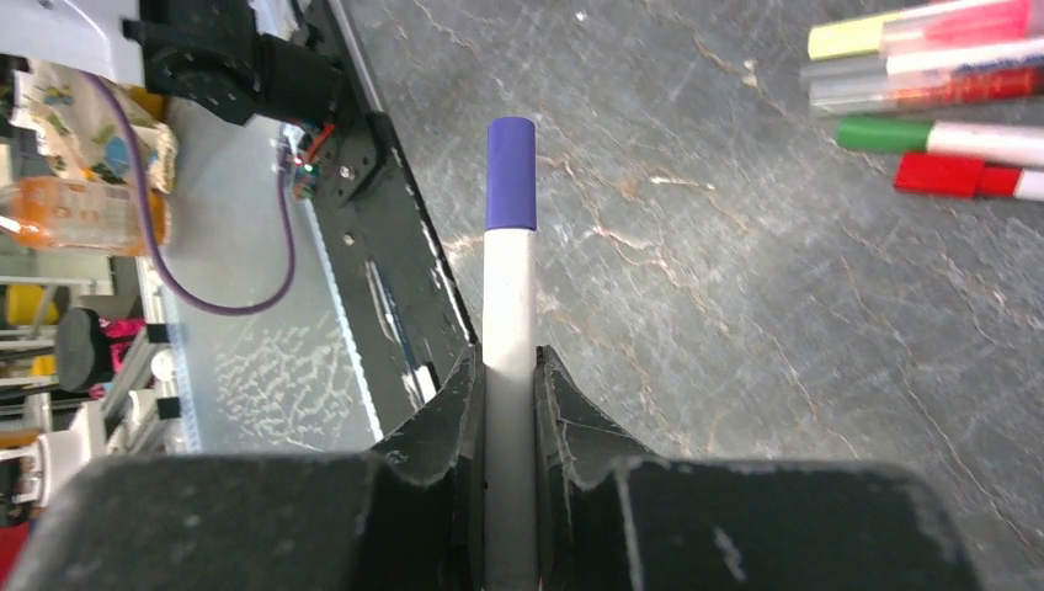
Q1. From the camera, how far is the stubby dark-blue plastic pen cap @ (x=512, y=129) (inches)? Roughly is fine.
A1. 5

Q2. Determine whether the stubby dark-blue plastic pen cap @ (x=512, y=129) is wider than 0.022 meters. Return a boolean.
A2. false

